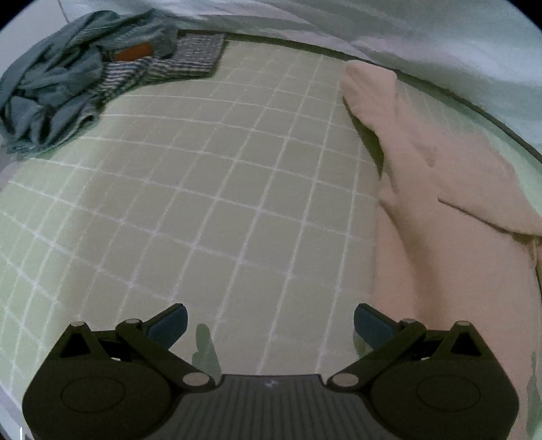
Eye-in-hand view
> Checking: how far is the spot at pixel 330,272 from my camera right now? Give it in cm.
19.0cm
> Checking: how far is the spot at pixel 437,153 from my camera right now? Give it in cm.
25.6cm
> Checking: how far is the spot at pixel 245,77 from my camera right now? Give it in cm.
29.6cm
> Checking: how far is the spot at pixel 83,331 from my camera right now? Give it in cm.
7.2cm
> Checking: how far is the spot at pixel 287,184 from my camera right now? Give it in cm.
22.0cm
